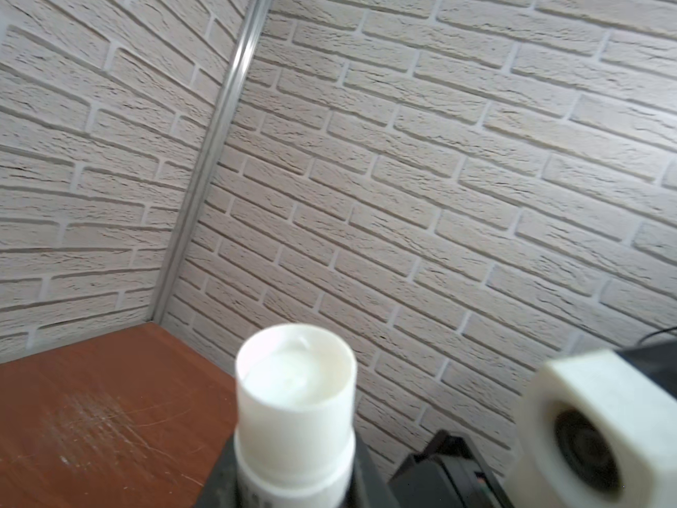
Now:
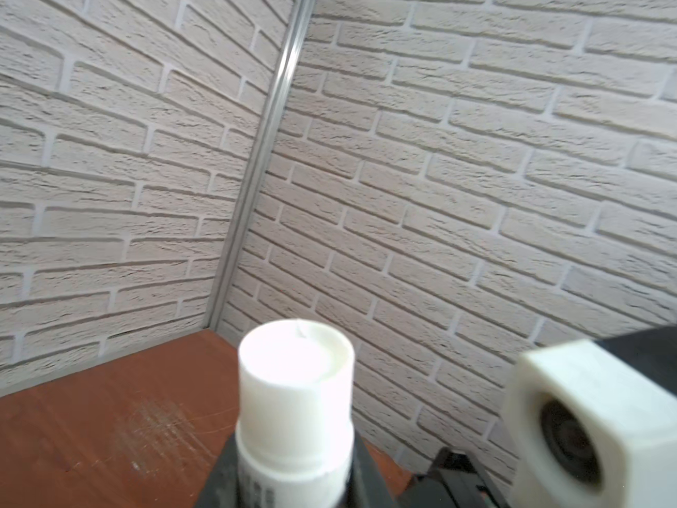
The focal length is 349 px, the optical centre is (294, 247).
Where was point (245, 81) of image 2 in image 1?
[198, 69]
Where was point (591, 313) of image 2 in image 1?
[509, 307]
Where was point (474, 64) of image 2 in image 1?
[417, 74]
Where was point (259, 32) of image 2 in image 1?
[214, 20]
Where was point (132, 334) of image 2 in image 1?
[66, 325]
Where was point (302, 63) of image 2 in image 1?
[258, 57]
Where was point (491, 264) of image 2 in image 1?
[427, 261]
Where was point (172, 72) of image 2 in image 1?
[119, 50]
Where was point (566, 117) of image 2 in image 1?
[494, 130]
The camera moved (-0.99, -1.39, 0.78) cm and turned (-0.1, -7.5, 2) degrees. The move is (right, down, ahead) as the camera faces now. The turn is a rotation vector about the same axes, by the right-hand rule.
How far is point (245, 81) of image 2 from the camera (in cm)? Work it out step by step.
Same point in image 1: (198, 69)
Lens distortion: small, but non-square pixels can throw off triangulation
Depth: about 70.7 cm
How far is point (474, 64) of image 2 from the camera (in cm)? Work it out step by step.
Same point in image 1: (417, 74)
Lens distortion: small, but non-square pixels can throw off triangulation
Depth: about 59.8 cm
